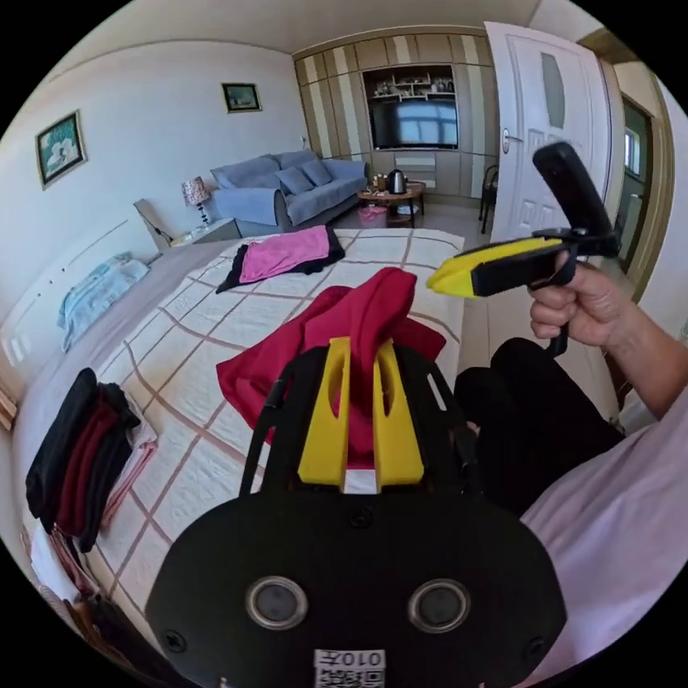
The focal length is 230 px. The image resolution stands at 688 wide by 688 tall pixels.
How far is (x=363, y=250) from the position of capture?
66.7 centimetres

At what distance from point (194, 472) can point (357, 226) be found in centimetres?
264.1

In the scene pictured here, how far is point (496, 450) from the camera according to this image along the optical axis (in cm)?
30.6

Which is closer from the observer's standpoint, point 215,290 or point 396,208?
point 215,290

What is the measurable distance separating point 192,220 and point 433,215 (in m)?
2.85

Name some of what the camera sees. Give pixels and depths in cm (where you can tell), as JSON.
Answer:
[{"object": "checked bed quilt", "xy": [193, 318], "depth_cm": 59.0}, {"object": "white door", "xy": [543, 131]}, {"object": "pink-and-black garment", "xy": [279, 255], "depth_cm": 68.2}, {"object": "blue sofa", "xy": [277, 188]}, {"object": "red short sleeve shirt", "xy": [283, 359]}]

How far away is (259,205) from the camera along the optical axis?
65.41 inches

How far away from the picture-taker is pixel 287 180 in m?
2.24

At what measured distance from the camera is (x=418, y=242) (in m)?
0.64

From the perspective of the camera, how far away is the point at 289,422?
7.8 centimetres

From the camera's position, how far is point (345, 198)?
2.48 metres

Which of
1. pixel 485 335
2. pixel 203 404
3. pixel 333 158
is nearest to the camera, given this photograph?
pixel 203 404

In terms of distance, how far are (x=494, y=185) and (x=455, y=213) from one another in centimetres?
86.0

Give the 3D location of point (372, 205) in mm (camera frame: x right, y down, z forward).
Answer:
(289, -1418, 2076)

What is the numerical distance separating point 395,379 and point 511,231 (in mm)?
2199

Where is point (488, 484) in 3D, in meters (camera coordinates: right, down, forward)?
(0.228, 0.224, 0.278)

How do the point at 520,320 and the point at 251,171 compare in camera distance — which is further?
the point at 251,171

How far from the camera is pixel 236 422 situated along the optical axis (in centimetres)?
33.1
